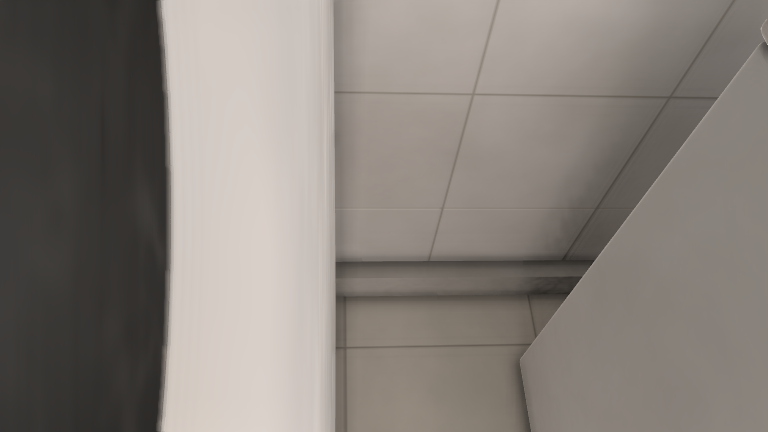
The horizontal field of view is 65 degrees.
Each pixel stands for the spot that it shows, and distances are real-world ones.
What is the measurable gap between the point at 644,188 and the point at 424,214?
0.405 m

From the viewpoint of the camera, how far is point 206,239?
0.078ft

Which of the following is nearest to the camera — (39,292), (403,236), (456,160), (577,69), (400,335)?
(39,292)

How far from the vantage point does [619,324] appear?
32.32 inches

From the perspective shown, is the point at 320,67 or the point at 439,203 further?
the point at 439,203

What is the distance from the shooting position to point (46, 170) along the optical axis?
0.176 meters

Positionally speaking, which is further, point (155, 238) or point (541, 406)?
point (541, 406)

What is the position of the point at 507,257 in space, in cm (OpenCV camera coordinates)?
(26.8, 9.0, 130.0)

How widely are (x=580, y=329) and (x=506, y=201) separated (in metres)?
0.276

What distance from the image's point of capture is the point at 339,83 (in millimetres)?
841

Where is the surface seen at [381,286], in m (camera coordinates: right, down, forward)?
(-0.005, 0.154, 1.304)

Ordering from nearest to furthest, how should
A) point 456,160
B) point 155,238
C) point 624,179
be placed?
point 155,238 → point 456,160 → point 624,179

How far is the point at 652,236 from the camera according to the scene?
735mm

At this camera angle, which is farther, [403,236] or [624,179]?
[403,236]

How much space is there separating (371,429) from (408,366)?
150 mm

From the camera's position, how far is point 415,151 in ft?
3.204

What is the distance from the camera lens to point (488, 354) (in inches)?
50.71

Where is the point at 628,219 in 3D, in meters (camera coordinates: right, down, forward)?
(0.325, 0.005, 0.796)

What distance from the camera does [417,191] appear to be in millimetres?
1074

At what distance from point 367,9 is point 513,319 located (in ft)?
2.724

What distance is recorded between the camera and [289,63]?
0.065m

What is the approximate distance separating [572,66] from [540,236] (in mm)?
473

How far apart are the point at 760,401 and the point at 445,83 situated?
0.534m
